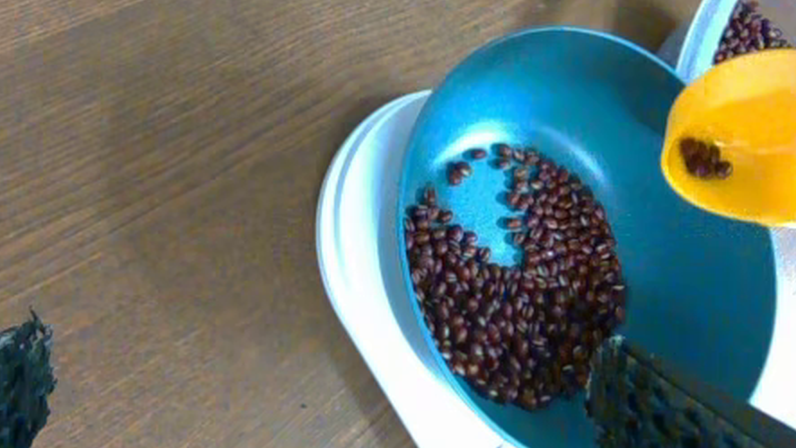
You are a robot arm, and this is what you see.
The forward distance from the fingertips along the gripper's axis to the yellow scoop is 10 cm.
Along its own axes, the gripper should go toward the yellow scoop by 15 cm to the right and 1 cm up.
The camera sees the bowl at (559, 89) at a depth of 27 cm.
Laterally, the bowl at (559, 89) lies away from the gripper tips by 11 cm to the right.
